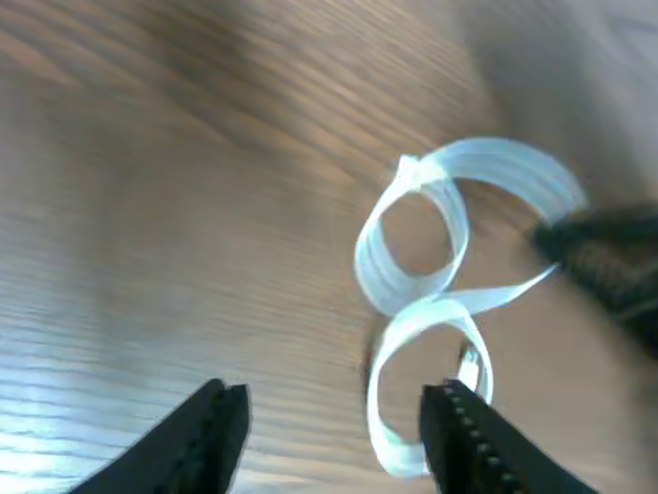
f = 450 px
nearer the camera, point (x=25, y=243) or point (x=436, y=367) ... point (x=25, y=243)
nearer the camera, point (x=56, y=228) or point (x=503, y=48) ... point (x=56, y=228)
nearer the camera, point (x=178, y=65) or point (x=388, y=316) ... point (x=178, y=65)
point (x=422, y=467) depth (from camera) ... 0.30 m
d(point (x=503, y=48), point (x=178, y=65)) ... 0.26 m
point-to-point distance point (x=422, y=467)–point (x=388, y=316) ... 0.11 m
